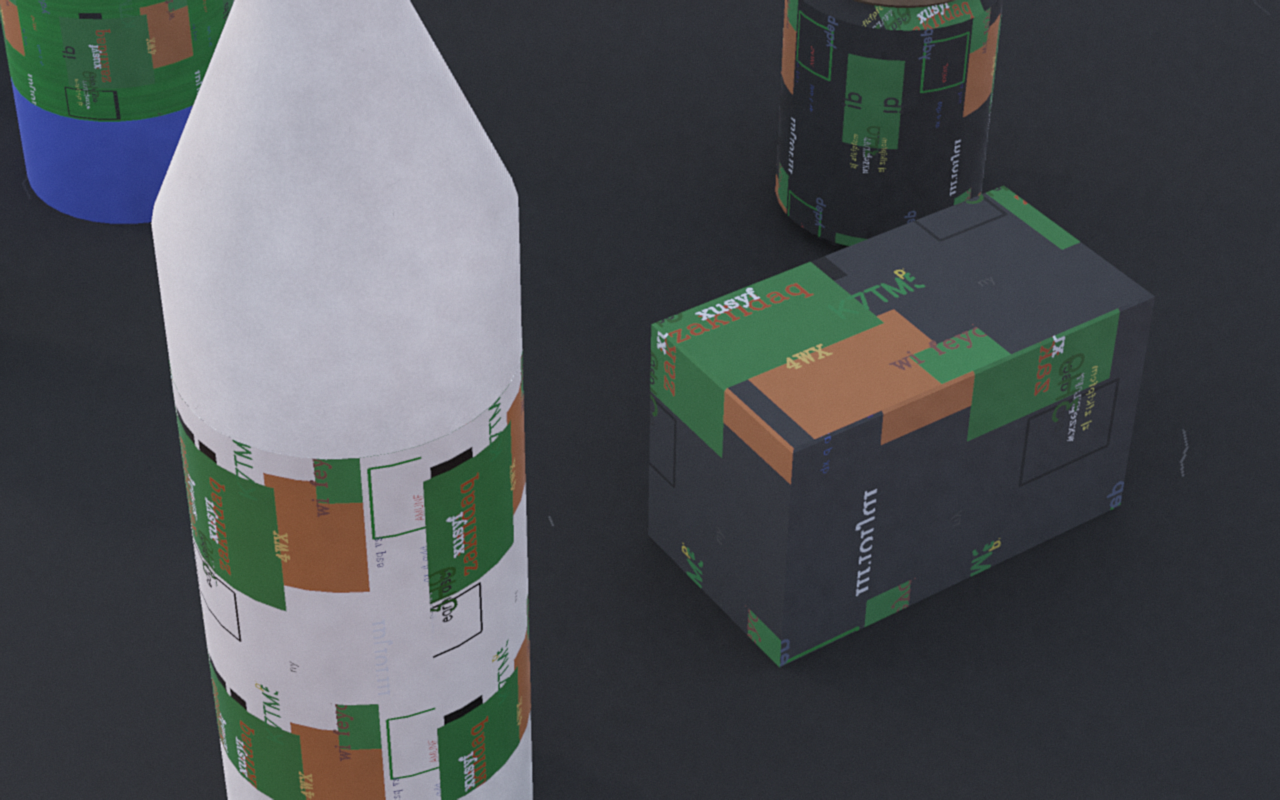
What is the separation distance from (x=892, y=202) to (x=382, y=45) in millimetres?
353

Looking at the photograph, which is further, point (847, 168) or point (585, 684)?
point (847, 168)

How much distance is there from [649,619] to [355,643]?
0.161 metres

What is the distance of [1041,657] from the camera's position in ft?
2.293

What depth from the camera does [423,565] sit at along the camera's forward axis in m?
0.553

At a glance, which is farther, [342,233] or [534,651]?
[534,651]

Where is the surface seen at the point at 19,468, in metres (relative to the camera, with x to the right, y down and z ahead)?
(-0.182, 0.020, 0.756)

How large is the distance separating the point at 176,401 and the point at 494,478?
0.070 metres

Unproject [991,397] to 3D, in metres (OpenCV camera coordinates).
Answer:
(0.093, -0.001, 0.682)

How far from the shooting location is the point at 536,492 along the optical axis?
75.0 cm

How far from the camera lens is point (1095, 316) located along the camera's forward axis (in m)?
0.691

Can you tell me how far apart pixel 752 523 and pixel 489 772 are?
0.365 ft

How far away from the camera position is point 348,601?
21.80 inches

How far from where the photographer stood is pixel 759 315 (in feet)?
2.264

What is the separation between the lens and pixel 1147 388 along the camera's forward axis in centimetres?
79.1

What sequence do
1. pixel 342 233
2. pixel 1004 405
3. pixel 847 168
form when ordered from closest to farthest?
pixel 342 233 → pixel 1004 405 → pixel 847 168

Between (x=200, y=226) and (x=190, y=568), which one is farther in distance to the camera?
(x=190, y=568)

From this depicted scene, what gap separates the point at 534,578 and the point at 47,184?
0.247 metres

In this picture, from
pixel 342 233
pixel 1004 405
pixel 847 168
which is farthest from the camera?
pixel 847 168

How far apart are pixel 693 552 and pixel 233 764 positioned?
15.8 cm

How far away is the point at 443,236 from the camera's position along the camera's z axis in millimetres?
511

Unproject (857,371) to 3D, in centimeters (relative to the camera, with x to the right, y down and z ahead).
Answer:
(5.7, -0.7, 67.2)

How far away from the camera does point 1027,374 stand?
0.686m
